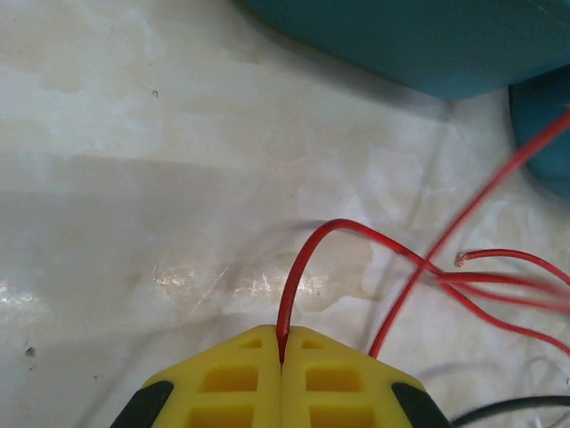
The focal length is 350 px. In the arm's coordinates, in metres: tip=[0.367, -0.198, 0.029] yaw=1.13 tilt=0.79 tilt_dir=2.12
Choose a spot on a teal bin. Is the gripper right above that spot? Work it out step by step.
Teal bin: pixel (448, 49)
Spot straight below the gripper: (259, 337)
Offset right in the picture ≈ 0.044 m
Offset up in the picture ≈ 0.087 m
Picture right, in the arm's axes = (cos(yaw), sin(yaw)) = (cos(1.13), sin(1.13)) = (0.427, 0.904)
Picture up, in the arm's axes = (-sin(yaw), cos(yaw)) = (-0.904, 0.427)
Move = offset right × picture right + offset up × picture up = 0.044 × (0.427, 0.904) + 0.087 × (-0.904, 0.427) = (-0.060, 0.077) m
Target = tip + move = (0.367, -0.198) + (-0.060, 0.077) = (0.307, -0.121) m
Distance to move = √((-0.060)² + 0.077²) = 0.098 m
Lined up (within 0.02 m)? 0.098 ≥ 0.02, so no
